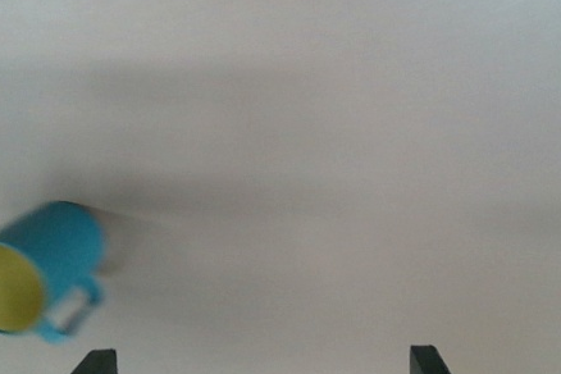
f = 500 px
In the direction the gripper is pointing, how far off is the cup?
A. 56.1 centimeters
B. 24.0 centimeters
C. 36.7 centimeters
D. 15.7 centimeters
B
What direction, left or right, puts the gripper in line with the cup?
A. right
B. left
B
